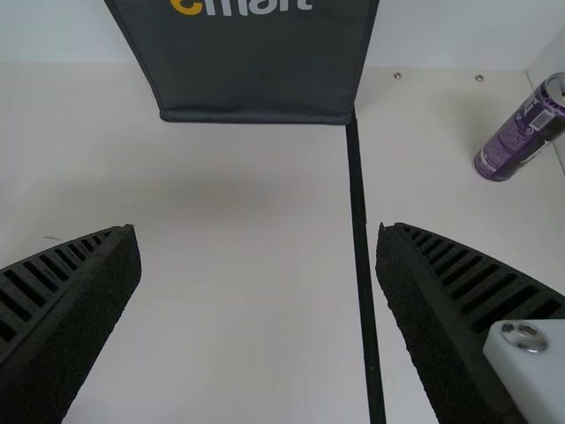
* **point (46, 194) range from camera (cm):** 48.6
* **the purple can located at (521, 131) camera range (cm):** 41.6
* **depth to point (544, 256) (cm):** 45.6
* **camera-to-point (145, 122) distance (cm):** 54.1
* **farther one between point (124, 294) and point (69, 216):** point (69, 216)
